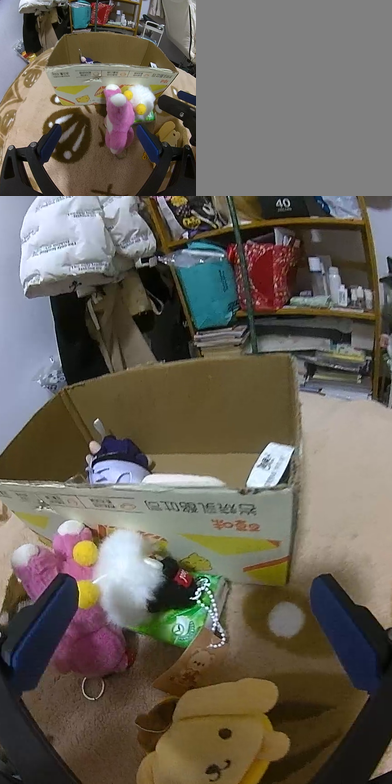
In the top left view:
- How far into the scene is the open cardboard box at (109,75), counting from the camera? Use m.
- 0.131 m
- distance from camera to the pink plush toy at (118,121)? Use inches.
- 4.5 in
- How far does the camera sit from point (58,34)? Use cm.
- 79.8 cm
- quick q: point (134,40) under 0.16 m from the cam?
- No
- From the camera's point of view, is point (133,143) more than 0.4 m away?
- No
